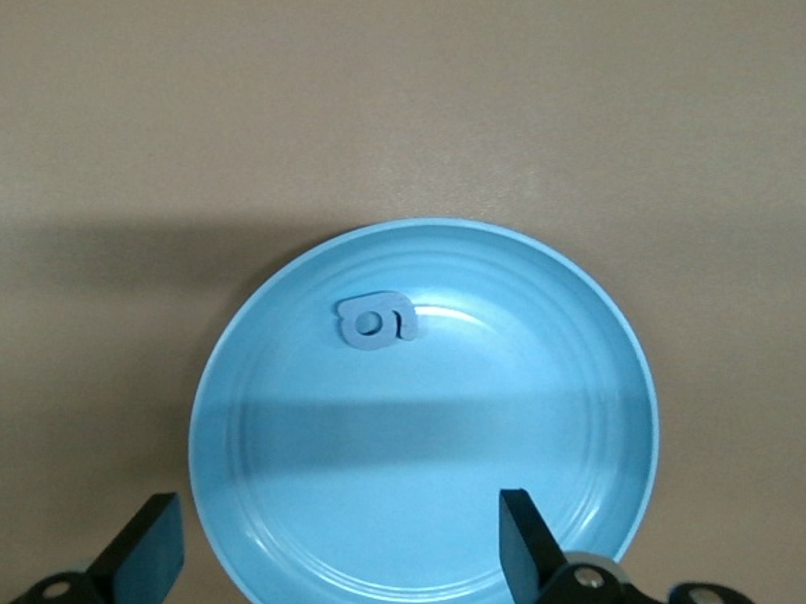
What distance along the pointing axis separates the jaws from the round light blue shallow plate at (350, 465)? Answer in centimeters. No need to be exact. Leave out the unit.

8

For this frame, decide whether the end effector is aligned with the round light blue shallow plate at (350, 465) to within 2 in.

yes

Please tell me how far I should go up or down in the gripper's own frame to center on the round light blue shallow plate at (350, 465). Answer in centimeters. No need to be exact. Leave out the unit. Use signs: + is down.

2

